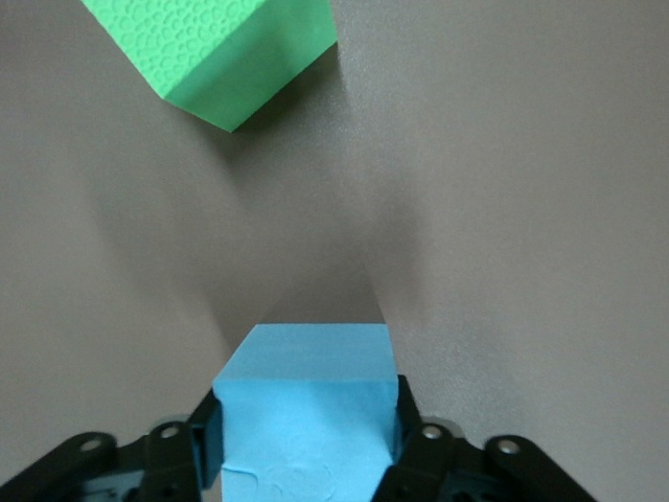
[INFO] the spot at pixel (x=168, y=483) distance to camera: 3.4 inches
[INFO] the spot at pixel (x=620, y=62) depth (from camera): 6.4 inches
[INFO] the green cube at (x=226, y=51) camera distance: 4.6 inches
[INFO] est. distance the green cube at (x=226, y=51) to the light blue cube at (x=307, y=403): 4.3 inches
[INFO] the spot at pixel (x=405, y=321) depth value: 7.2 inches
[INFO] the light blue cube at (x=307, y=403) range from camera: 5.1 inches
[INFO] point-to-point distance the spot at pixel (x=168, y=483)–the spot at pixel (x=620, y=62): 8.3 inches
